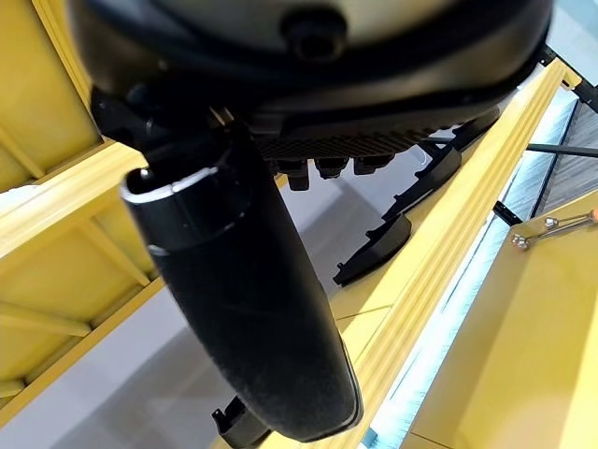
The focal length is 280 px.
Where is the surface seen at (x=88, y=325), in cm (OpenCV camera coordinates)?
(-40.4, 17.7, 54.3)

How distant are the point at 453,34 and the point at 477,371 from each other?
797mm

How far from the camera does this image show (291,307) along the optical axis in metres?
0.062

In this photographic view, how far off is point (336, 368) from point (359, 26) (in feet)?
0.243

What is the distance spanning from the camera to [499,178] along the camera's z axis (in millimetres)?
503

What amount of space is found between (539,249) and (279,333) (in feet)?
3.303

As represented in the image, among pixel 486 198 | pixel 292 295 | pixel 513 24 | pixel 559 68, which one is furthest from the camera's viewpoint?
pixel 559 68

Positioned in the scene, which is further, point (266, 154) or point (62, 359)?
point (62, 359)

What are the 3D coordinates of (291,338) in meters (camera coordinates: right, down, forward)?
(-0.001, 0.024, 0.063)

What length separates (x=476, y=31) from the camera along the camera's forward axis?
40 mm

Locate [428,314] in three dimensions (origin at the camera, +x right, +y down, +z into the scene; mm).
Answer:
(168, 106, 365)

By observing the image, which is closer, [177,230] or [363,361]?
[177,230]

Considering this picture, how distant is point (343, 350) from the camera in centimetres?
8.1

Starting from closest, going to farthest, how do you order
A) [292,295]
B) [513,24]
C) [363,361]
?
[513,24] < [292,295] < [363,361]

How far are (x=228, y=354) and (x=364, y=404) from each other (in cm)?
30.2

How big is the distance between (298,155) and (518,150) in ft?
2.128

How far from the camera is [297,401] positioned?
7.0cm

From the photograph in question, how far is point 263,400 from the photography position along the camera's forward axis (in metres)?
0.067

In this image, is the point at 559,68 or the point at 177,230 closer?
the point at 177,230

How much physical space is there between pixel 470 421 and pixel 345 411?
0.673 m

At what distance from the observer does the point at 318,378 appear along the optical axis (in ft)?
0.232

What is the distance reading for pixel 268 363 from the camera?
0.207 feet

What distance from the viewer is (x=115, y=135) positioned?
2.02 inches
